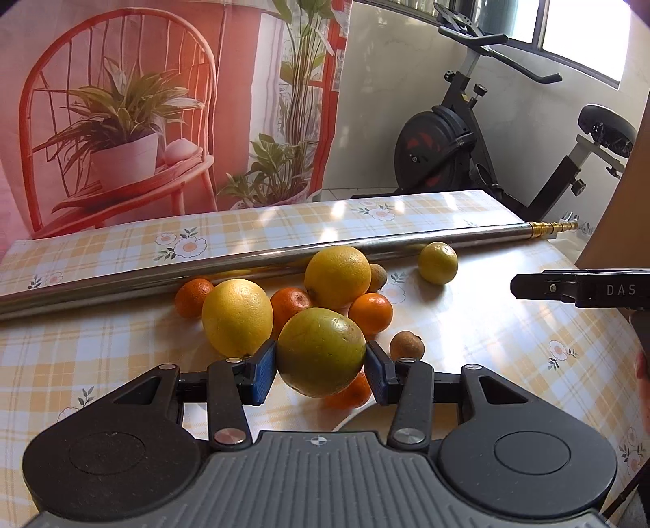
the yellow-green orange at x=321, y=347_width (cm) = 4
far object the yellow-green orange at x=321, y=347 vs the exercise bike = exercise bike
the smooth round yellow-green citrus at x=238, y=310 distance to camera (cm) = 20
